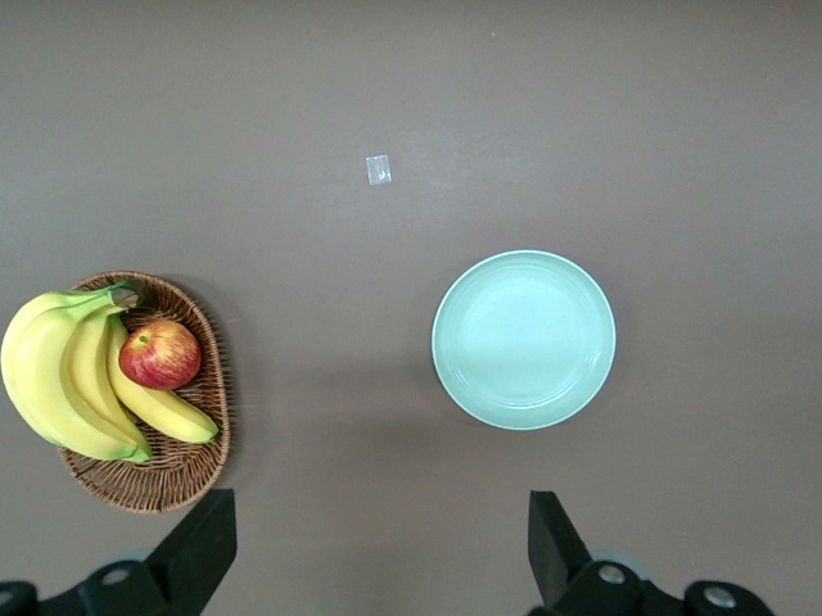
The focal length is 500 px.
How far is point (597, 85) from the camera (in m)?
0.525
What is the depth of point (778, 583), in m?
0.581
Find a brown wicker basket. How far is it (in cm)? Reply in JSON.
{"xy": [181, 471], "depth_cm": 57.7}
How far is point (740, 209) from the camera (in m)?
0.534
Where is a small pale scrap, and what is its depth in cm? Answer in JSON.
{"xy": [378, 163], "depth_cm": 54.4}
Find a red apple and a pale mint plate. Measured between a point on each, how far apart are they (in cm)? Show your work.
Red apple: at (161, 356), depth ~ 51.0 cm
Pale mint plate: at (523, 339), depth ~ 55.7 cm
Gap across the image ~ 38.3 cm
Depth gap = 55.7 - 51.0 = 4.7 cm
Straight-line distance = sqrt(gap across the image**2 + depth gap**2) = sqrt(38.3**2 + 4.7**2) = 38.6 cm
